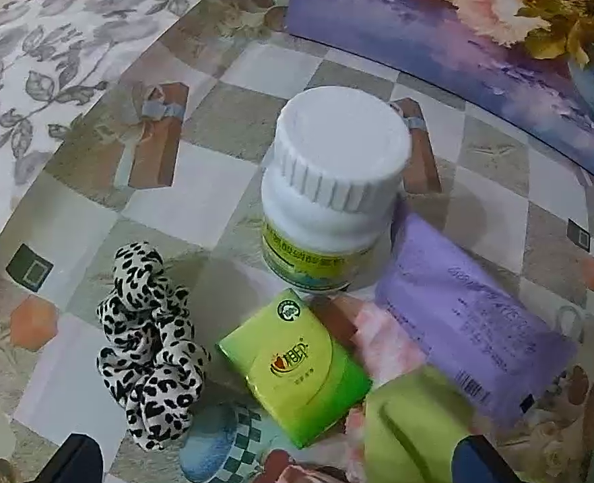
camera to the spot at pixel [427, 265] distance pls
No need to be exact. 7 in
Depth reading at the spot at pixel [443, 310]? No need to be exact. 7 in
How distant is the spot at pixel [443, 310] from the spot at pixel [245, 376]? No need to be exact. 4 in
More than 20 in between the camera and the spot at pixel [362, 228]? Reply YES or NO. NO
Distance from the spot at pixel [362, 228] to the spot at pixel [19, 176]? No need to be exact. 10 in
